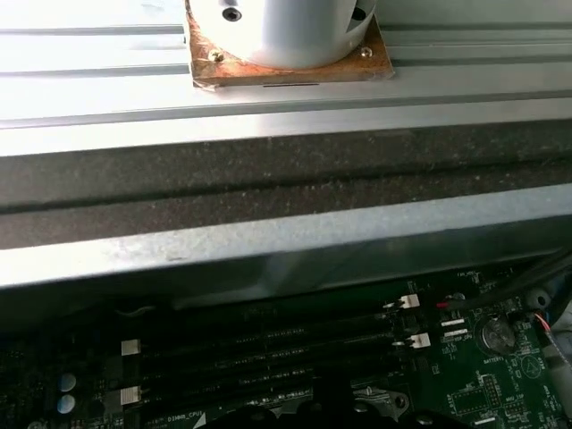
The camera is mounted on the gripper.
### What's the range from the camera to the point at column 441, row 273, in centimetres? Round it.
roughly 21 centimetres

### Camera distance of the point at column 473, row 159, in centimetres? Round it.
roughly 6 centimetres

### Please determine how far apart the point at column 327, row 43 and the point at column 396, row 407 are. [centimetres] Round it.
roughly 24 centimetres

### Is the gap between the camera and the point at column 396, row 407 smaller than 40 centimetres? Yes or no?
yes

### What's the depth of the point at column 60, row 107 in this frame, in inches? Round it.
roughly 10 inches

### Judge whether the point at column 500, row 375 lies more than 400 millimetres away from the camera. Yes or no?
no

